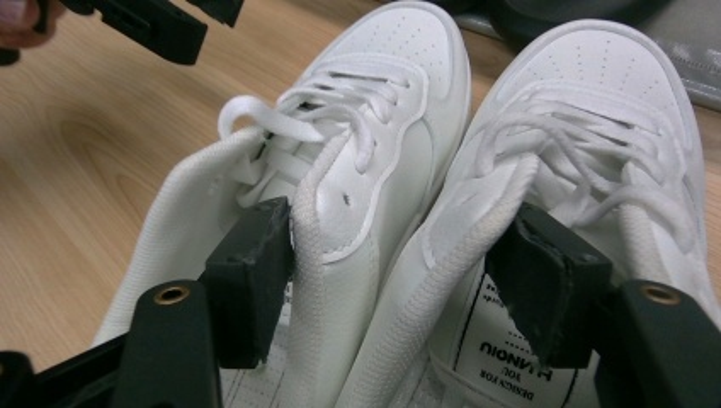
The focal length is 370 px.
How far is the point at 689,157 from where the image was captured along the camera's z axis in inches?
4.90

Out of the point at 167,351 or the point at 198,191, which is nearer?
the point at 167,351

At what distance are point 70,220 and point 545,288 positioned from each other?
277 millimetres

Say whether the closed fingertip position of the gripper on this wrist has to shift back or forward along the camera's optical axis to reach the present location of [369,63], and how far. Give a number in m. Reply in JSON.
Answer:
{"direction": "forward", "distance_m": 0.055}

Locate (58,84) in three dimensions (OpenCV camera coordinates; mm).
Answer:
(-255, -101, 311)

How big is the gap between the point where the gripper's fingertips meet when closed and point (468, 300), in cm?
4.0

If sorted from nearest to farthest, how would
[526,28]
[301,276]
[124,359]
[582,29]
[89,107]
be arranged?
[124,359] < [301,276] < [582,29] < [526,28] < [89,107]

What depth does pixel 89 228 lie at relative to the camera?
9.10 inches

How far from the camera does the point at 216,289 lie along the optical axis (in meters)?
0.065

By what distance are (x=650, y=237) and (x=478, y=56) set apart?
0.208m

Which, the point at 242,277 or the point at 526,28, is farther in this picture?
the point at 526,28

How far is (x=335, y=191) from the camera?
0.103 metres

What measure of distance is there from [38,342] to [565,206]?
262mm

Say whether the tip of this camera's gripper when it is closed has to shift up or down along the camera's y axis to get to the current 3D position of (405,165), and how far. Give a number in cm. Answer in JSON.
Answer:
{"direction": "up", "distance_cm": 2.1}

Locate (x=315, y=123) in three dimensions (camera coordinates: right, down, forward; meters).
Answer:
(-0.017, -0.030, 0.141)

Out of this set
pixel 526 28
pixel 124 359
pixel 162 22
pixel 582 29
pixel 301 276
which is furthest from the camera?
pixel 526 28

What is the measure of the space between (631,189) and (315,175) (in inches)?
3.14

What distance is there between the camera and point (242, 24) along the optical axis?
318 millimetres

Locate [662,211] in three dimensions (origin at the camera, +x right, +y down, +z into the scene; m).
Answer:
(0.072, 0.002, 0.087)

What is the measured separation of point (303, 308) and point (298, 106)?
0.273ft

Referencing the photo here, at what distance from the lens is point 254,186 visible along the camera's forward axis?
127 millimetres

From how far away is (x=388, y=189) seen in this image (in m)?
0.122

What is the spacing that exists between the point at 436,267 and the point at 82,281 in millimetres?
218

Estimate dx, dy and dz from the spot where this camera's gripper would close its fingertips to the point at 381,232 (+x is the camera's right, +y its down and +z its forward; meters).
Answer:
(-0.002, 0.002, 0.002)

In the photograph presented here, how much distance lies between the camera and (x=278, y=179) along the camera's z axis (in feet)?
0.414

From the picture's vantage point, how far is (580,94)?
14.6 centimetres

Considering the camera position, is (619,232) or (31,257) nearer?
(619,232)
